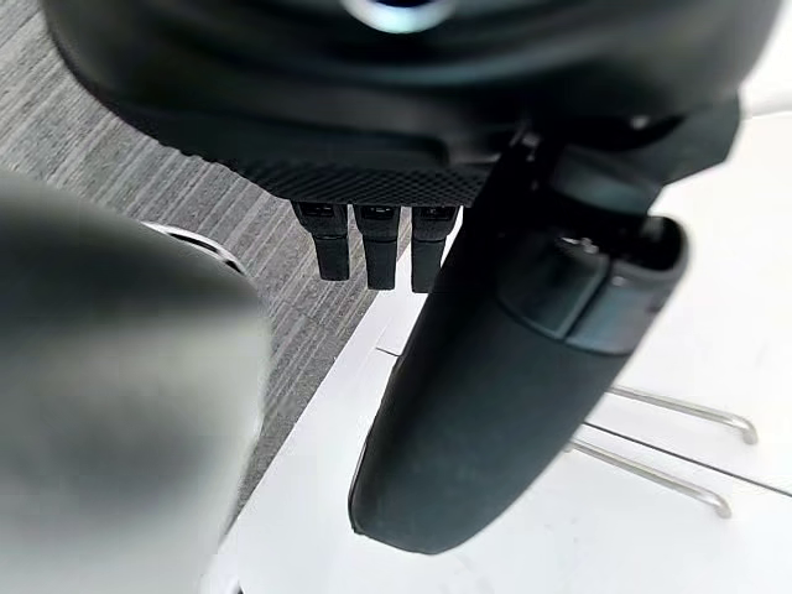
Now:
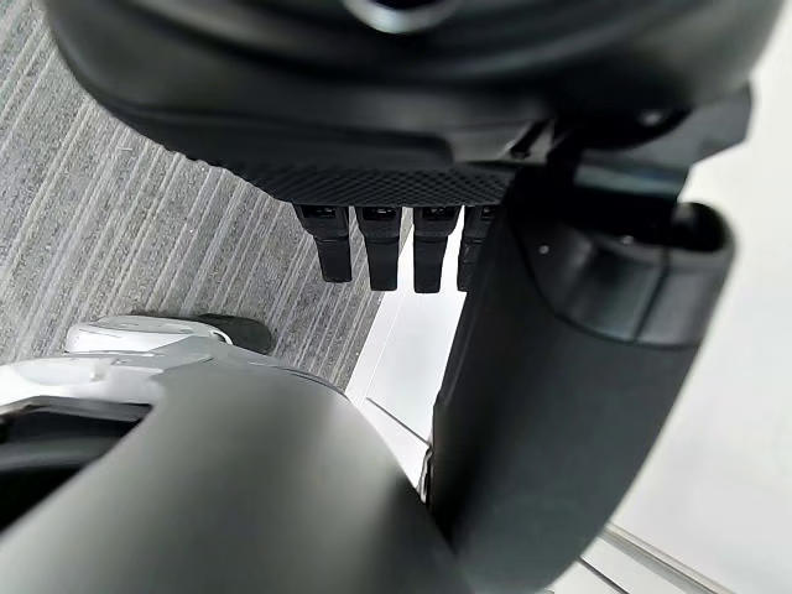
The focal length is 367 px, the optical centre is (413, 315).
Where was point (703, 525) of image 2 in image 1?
[669, 386]
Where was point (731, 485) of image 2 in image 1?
[685, 367]
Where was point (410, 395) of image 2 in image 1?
hidden
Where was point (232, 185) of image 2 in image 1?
hidden
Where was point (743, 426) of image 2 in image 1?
[692, 340]
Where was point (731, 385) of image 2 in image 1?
[687, 322]
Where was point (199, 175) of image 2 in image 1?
hidden
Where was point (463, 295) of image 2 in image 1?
hidden
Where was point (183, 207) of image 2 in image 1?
hidden
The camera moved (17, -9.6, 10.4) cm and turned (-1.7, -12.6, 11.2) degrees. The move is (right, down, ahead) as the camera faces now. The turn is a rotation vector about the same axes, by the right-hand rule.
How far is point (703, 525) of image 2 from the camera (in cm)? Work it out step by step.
In image 1: (669, 386)
Lens distortion: small
Without the rotation = (669, 386) rotated by (1.7, 12.6, -11.2) degrees = (822, 318)
Parallax in y = 318 - 525 = -207 px
Pixels from centre = 318 - 315 = 3 px
Depth = (focal length × move down - pixels from centre × move ahead) / parallax = (367 × (-9.6) - 3 × 10.4) / (-207) = (-3523.2 - 31.2) / (-207) = -3554.4 / (-207) = 17.2 cm
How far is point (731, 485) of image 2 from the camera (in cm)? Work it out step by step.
In image 1: (685, 367)
Lens distortion: small
Without the rotation = (685, 367) rotated by (1.7, 12.6, -11.2) degrees = (842, 292)
Parallax in y = 292 - 485 = -193 px
Pixels from centre = 292 - 315 = -23 px
Depth = (focal length × move down - pixels from centre × move ahead) / parallax = (367 × (-9.6) - (-23) × 10.4) / (-193) = (-3523.2 - (-239.2)) / (-193) = -3284 / (-193) = 17.0 cm
